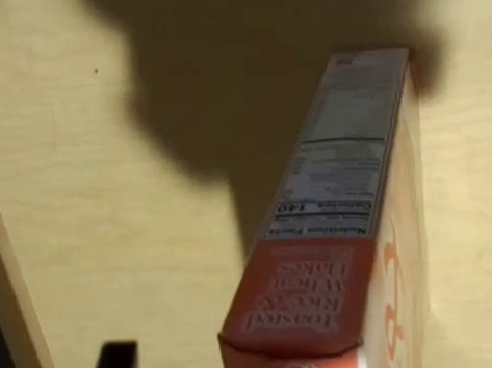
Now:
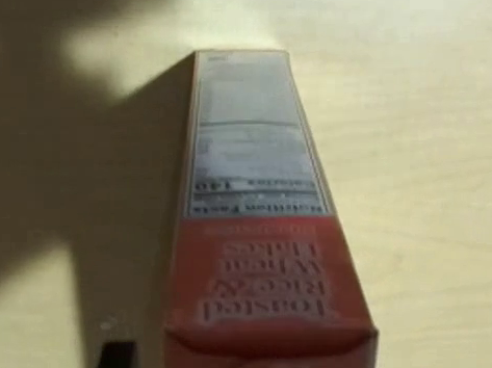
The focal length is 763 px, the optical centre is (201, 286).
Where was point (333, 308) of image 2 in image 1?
[336, 322]
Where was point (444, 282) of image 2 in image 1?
out of view
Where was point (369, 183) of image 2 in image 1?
out of view
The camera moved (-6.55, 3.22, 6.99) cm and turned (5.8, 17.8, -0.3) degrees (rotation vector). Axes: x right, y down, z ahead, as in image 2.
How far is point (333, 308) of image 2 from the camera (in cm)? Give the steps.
Same point in image 1: (336, 322)
Lens distortion: small
Without the rotation = (336, 322) rotated by (-5.8, -17.8, 0.3) degrees = (96, 400)
Parallax in x = 96 − 333 = -237 px
Pixels from centre = 96 − 201 = -105 px
Depth = (focal length × move right − pixels from centre × move ahead) / parallax = (763 × (-6.55) − (-105) × 6.99) / (-237) = (-4997.65 − (-733.95)) / (-237) = -4263.7 / (-237) = 18.0 cm
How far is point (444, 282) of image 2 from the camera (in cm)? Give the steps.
Same point in image 1: out of view, so can't triangulate
Depth by eye ≈ 47.5 cm
